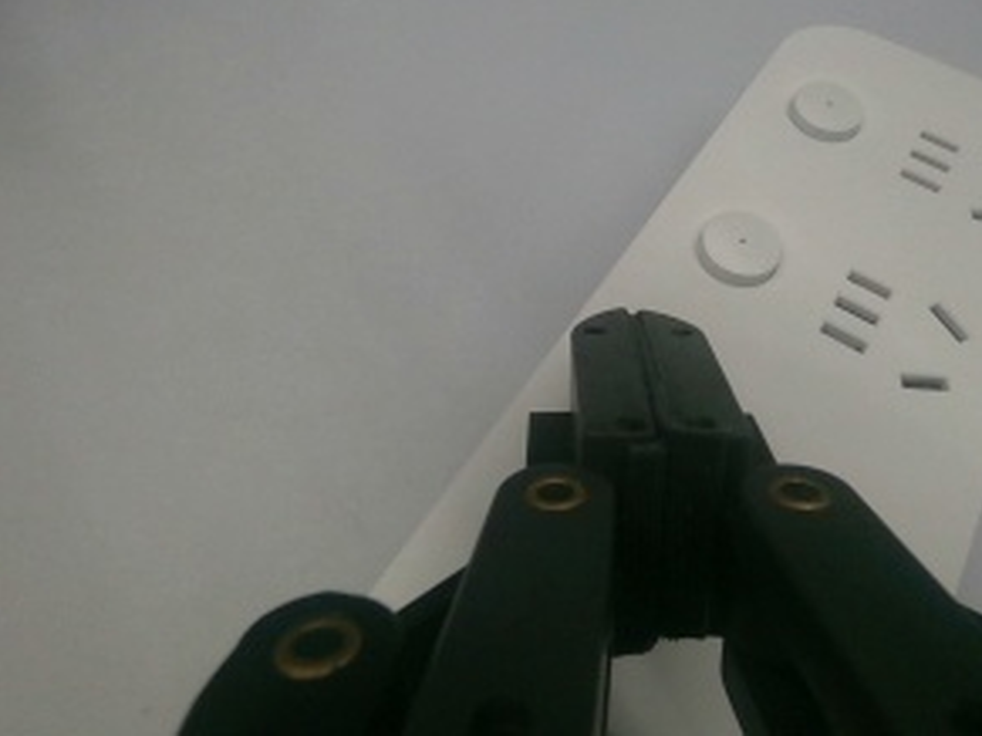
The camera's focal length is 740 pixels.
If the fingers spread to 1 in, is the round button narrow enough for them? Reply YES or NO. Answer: YES
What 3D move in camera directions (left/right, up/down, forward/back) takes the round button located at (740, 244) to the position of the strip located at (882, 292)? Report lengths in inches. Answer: right: 1.0 in, down: 0.3 in, forward: 0.0 in
